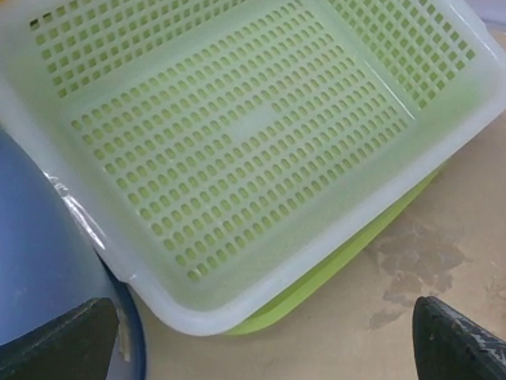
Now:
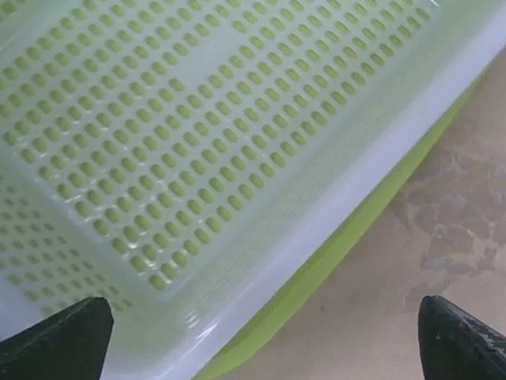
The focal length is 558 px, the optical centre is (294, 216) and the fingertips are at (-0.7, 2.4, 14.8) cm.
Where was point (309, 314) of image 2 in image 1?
[298, 319]
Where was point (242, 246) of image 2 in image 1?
[259, 259]
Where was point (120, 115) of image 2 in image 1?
[183, 152]
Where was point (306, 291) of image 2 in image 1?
[301, 297]
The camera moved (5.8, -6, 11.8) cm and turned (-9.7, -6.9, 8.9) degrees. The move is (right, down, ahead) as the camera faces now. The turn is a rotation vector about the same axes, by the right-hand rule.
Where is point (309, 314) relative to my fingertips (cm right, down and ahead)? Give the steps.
In image 1: (298, 319)
Lens distortion: small
Corrected for the turn = (298, 319) rotated by (9.7, 6.9, -8.9) degrees = (373, 217)
Disparity in y = 217 - 314 = -97 px
Pixels from centre = 217 - 216 = 1 px
Depth = (focal length * move down - pixels from centre * move ahead) / disparity = (558 * (-6) - 1 * 11.8) / (-97) = (-3348 - 11.8) / (-97) = -3359.8 / (-97) = 34.6 cm
Right of the camera = (x - centre x) * depth / focal length = (309 - 294) * 34.6 / 558 = 0.9 cm
Down from the camera = (y - centre y) * depth / focal length = (314 - 216) * 34.6 / 558 = 6.1 cm
From the fingertips = (right, down, depth) - fingertips = (0.9, 6.1, 34.6) - (-0.7, 2.4, 14.8) = (1.6, 3.7, 19.8) cm
Between the fingers? no
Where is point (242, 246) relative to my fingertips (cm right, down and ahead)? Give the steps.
In image 1: (259, 259)
Lens distortion: small
Corrected for the turn = (259, 259) rotated by (9.7, 6.9, -8.9) degrees = (326, 164)
Disparity in x = 326 - 242 = 84 px
Pixels from centre = 326 - 294 = 32 px
Depth = (focal length * move right - pixels from centre * move ahead) / disparity = (558 * 5.8 - 32 * 11.8) / 84 = (3236.4 - 377.6) / 84 = 2858.8 / 84 = 34.0 cm
Right of the camera = (x - centre x) * depth / focal length = (242 - 294) * 34.0 / 558 = -3.2 cm
Down from the camera = (y - centre y) * depth / focal length = (246 - 216) * 34.0 / 558 = 1.8 cm
From the fingertips = (right, down, depth) - fingertips = (-3.2, 1.8, 34.0) - (-0.7, 2.4, 14.8) = (-2.5, -0.6, 19.2) cm
Between the fingers? no
